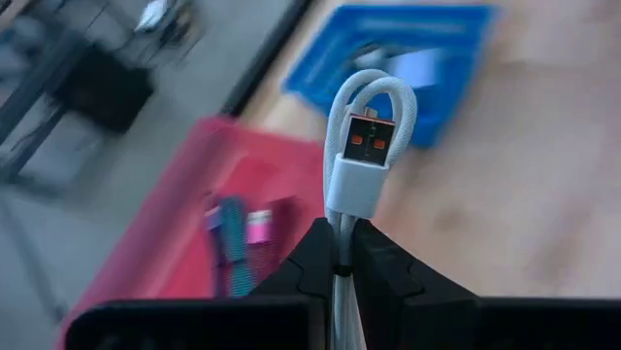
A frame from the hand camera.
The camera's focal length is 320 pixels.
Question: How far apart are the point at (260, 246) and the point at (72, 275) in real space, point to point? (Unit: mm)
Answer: Approximately 2050mm

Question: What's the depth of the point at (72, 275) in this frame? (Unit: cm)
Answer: Approximately 177.5cm

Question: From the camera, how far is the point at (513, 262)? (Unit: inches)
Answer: Approximately 8.8in

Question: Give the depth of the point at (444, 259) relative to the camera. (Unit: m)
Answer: Approximately 0.242m

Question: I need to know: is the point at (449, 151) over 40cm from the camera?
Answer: No

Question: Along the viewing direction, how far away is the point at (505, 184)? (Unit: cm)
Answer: Approximately 25.0cm

